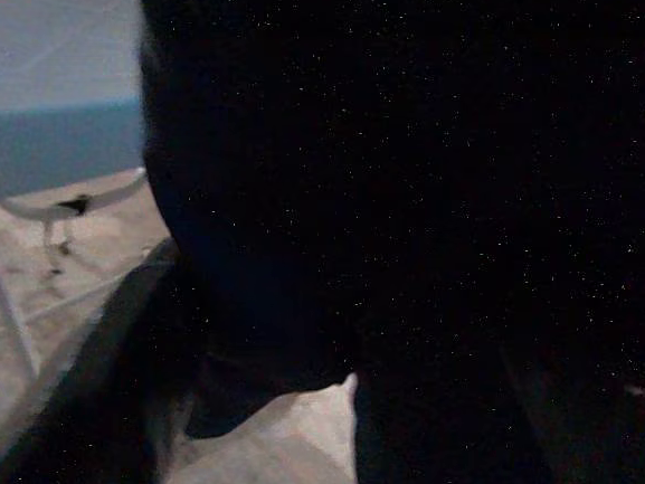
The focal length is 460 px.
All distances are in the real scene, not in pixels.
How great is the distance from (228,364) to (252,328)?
1.4 centimetres

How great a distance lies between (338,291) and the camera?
80 mm

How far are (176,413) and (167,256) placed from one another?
25 millimetres

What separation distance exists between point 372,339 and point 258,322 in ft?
0.07

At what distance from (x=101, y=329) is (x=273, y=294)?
2.8 centimetres

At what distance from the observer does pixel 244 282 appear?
0.254 feet

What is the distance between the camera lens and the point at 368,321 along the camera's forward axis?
0.08m

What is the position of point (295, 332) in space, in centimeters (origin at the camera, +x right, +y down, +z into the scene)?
(-0.5, 1.7, 8.4)

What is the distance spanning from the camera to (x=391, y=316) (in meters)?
0.08

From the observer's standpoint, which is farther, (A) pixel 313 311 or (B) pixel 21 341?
(B) pixel 21 341

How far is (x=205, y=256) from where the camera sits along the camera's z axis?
0.08 m

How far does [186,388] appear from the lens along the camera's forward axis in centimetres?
6.9

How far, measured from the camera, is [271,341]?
0.09m

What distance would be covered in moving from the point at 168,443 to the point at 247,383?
0.107 ft

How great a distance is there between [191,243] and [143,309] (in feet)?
0.05

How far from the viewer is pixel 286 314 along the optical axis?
0.08 metres

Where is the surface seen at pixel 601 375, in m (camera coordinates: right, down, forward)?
(0.040, 0.019, 0.065)

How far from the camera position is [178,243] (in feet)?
0.26

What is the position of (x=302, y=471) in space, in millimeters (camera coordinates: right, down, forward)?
(-36, 416, 826)
